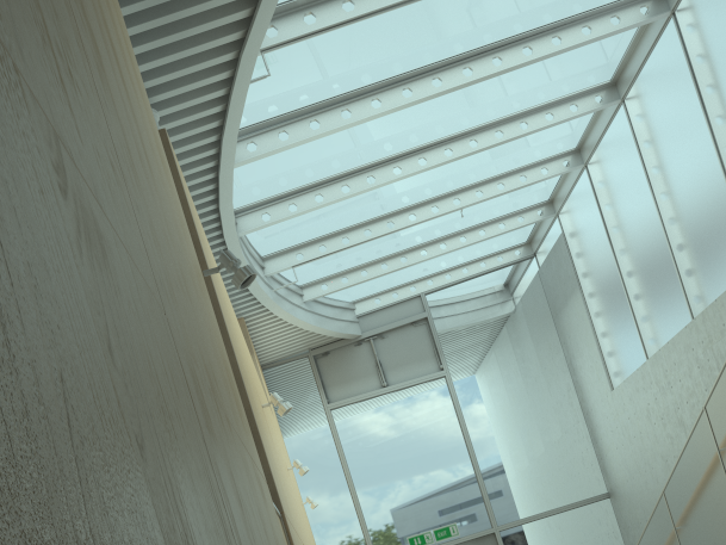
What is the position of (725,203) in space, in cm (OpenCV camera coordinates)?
(346, -65, 1007)

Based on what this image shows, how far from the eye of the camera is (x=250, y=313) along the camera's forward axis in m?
13.4

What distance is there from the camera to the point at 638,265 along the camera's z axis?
12600 millimetres

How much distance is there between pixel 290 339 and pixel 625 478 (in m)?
5.38

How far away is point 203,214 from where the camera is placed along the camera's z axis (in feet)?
33.0

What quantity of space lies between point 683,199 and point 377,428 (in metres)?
6.68

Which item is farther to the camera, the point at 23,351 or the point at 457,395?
the point at 457,395

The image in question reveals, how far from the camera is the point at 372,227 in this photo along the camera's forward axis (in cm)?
1340

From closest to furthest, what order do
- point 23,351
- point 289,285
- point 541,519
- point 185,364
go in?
point 23,351 < point 185,364 < point 289,285 < point 541,519

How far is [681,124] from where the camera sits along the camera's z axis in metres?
10.7

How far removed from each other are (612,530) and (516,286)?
420 cm

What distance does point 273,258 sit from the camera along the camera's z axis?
1324cm

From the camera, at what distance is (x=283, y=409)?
7.66 metres

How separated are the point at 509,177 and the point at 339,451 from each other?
499 cm

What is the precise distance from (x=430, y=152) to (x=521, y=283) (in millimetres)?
5468

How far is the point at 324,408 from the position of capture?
16058mm

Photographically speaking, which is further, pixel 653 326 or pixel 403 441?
pixel 403 441

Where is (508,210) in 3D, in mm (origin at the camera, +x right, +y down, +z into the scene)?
(2064, -834, 15095)

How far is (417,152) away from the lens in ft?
38.8

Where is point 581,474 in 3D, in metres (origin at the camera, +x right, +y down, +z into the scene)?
(3.46, 3.08, 15.80)

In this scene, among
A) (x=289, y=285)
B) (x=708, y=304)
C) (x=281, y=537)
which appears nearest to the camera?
(x=281, y=537)

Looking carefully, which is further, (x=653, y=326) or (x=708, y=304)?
(x=653, y=326)

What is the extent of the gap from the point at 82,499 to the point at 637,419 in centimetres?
1363
